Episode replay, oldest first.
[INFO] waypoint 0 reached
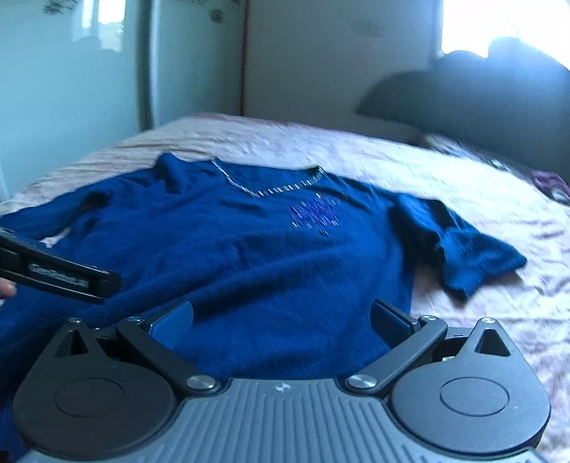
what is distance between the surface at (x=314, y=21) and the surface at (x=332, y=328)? 169.7 cm
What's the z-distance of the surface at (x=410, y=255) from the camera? 28.4 cm
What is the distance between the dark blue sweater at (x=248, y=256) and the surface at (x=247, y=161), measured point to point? 29.8 cm
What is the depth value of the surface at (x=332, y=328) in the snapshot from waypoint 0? 20.9 cm
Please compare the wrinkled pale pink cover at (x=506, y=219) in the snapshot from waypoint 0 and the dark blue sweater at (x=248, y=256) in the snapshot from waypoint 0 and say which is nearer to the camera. the dark blue sweater
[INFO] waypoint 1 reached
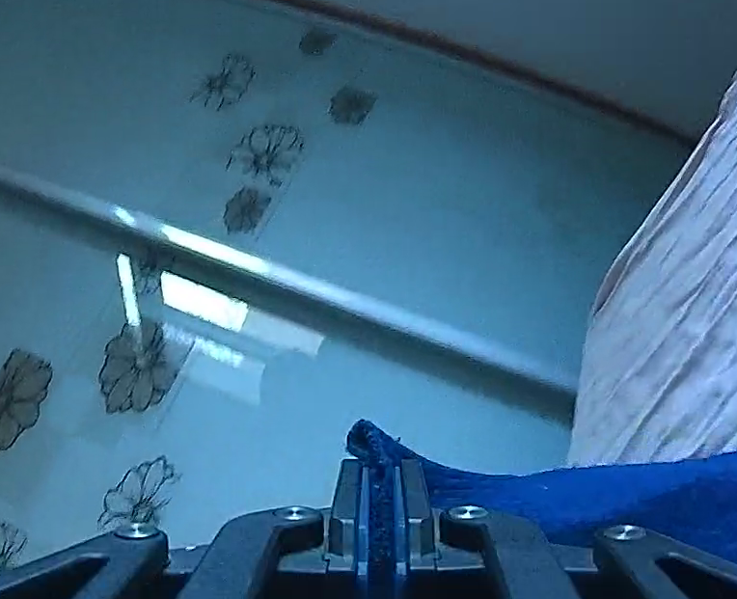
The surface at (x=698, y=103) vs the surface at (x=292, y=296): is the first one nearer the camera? no
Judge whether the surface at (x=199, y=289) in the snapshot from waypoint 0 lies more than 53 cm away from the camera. no
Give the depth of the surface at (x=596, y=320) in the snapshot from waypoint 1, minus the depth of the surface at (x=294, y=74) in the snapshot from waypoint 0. -61.4 cm
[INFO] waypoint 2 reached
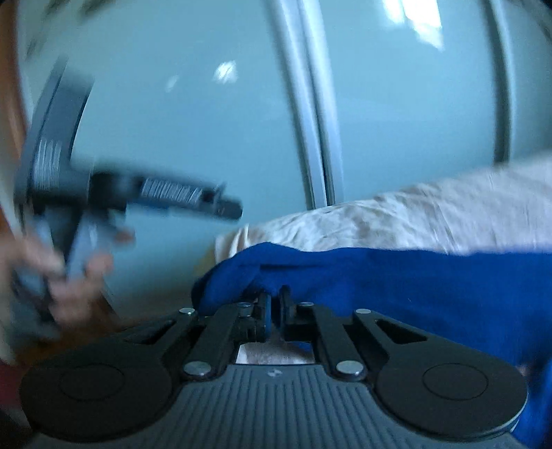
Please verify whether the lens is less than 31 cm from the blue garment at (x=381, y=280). yes
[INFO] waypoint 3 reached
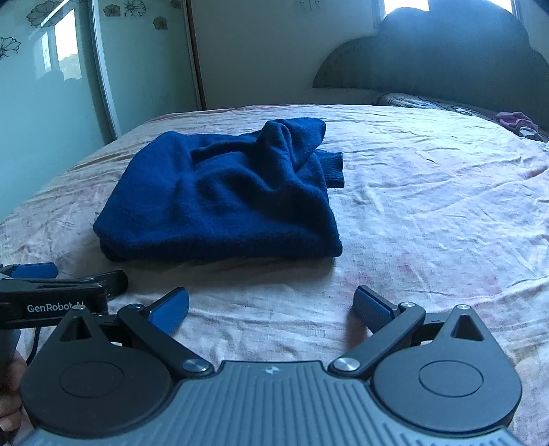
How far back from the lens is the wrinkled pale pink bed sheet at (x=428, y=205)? 21.7 cm
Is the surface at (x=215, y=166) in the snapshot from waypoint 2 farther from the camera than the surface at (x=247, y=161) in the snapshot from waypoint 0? yes
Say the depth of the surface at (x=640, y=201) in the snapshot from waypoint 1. 150.3 cm
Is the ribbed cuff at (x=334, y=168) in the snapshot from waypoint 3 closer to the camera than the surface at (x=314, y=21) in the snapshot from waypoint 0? yes
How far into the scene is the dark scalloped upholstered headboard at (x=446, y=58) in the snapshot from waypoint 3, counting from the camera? 97.4 cm
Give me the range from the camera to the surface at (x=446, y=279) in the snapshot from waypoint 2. 18.9 cm
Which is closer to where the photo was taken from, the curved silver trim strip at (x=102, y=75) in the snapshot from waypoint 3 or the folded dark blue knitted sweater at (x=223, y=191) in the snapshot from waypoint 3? the folded dark blue knitted sweater
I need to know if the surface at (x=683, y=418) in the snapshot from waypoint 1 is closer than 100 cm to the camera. yes
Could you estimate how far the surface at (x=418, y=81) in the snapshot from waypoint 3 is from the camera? 112.8 cm
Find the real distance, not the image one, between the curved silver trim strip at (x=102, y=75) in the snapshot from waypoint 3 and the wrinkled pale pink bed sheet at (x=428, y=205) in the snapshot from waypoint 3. 117.0 cm
